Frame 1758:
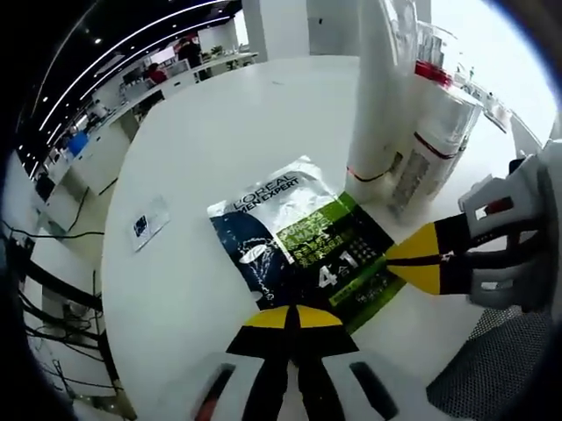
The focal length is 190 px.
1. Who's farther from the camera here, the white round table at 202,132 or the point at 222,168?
the white round table at 202,132
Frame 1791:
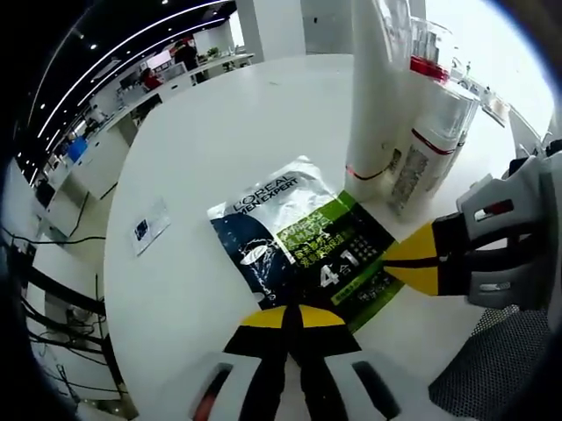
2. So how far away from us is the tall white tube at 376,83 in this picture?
about 71 mm
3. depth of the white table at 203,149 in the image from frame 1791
about 246 mm
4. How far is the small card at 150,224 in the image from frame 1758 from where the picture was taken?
about 177 mm
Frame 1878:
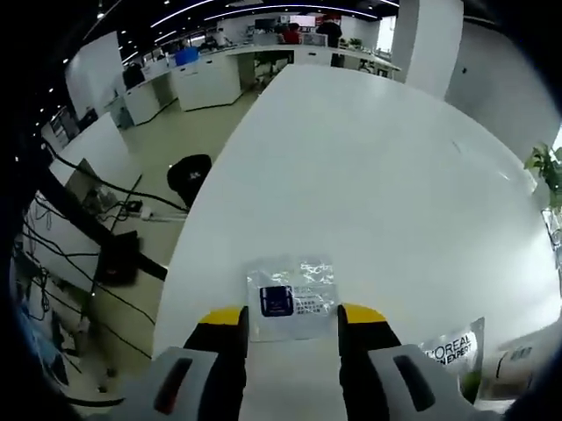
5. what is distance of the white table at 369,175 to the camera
about 193 mm
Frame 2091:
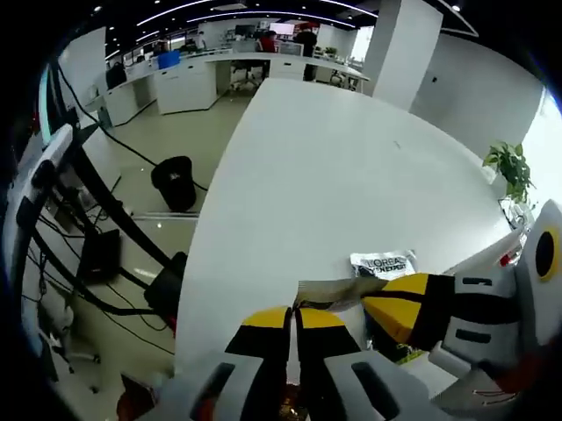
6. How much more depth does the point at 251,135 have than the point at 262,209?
about 107 mm
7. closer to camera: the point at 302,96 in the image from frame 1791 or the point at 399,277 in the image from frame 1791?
the point at 399,277 in the image from frame 1791
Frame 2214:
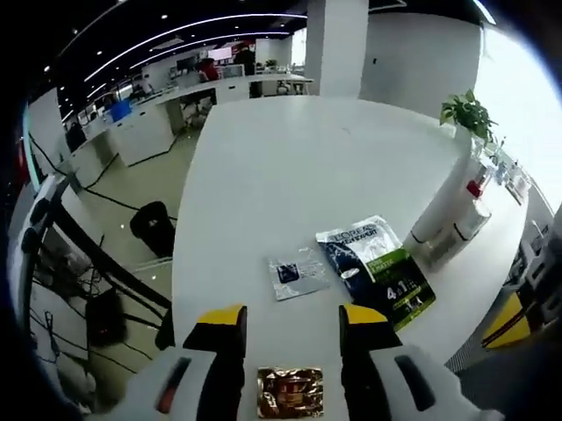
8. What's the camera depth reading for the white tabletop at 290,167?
about 356 mm
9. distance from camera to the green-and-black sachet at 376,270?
about 209 mm
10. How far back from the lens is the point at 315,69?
about 1985 mm
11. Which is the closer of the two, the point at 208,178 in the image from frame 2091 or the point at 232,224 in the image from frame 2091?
the point at 232,224 in the image from frame 2091
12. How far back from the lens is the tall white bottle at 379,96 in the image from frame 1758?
about 77 mm
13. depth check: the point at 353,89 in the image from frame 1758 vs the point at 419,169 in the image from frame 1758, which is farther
the point at 353,89 in the image from frame 1758
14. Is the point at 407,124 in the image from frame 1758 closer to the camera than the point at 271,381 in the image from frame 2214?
yes
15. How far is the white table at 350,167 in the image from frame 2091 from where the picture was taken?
about 336 mm
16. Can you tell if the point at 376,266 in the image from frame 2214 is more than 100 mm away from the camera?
yes
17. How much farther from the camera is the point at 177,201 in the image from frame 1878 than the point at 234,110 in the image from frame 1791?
829 mm
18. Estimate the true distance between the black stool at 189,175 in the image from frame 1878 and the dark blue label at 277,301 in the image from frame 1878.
about 1090 mm
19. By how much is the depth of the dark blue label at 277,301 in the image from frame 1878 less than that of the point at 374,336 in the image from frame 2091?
42 mm
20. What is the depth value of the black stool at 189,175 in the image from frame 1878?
about 974 mm
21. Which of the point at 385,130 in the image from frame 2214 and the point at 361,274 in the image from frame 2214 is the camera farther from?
the point at 385,130 in the image from frame 2214
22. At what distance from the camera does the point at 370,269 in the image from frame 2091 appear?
about 215 mm
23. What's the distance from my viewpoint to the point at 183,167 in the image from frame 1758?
about 225 mm
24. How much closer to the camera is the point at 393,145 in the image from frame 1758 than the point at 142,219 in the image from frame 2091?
923 mm
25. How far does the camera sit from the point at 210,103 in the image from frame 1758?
about 370 mm
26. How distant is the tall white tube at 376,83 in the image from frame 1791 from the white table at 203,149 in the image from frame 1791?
about 253 mm
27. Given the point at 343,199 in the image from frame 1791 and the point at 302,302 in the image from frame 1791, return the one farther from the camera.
the point at 343,199 in the image from frame 1791
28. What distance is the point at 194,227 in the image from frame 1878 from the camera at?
about 159 mm
